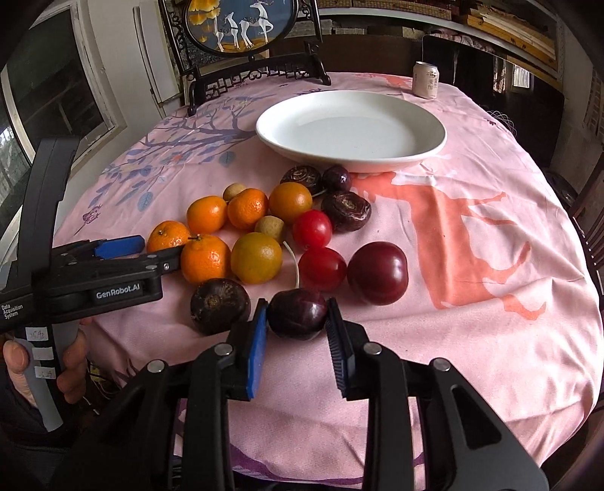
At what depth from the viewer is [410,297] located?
0.479 ft

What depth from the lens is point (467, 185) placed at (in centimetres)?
20.4

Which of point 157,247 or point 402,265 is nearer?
point 402,265

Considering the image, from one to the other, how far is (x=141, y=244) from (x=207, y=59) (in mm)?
1673

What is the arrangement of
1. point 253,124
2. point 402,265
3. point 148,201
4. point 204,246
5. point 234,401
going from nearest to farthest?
point 234,401
point 402,265
point 204,246
point 148,201
point 253,124

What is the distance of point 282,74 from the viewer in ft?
1.73

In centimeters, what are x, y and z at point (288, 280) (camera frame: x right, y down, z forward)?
(-0.7, 2.4, 16.7)

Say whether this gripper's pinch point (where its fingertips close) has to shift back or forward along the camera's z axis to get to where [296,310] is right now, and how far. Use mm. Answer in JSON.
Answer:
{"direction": "back", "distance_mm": 23}

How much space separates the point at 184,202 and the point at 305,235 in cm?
16.7

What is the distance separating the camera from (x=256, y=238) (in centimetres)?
16.0

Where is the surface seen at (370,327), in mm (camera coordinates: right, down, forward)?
(40, 45, 120)

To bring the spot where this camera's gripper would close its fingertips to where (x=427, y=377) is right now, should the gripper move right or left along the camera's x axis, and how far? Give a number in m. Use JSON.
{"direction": "right", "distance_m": 0.046}

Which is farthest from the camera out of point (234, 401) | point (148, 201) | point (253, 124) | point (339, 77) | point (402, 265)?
point (339, 77)

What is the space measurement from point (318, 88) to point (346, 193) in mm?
431

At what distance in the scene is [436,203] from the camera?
194mm

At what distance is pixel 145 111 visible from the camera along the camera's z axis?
1.06m

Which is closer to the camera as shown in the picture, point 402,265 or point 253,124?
point 402,265

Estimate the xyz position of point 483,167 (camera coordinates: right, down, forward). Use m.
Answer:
(0.241, -0.103, 0.220)

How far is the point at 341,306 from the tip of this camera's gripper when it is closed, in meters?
0.03

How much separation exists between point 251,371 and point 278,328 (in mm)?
38

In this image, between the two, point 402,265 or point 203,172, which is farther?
point 203,172

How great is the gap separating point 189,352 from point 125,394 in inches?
2.79

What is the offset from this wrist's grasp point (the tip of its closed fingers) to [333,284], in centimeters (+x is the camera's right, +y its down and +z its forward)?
(2.1, -1.2, 1.8)

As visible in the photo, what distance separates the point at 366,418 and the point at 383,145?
0.28m

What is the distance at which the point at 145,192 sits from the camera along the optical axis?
0.918ft

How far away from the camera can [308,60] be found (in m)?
0.50

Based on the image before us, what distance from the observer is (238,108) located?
0.44m
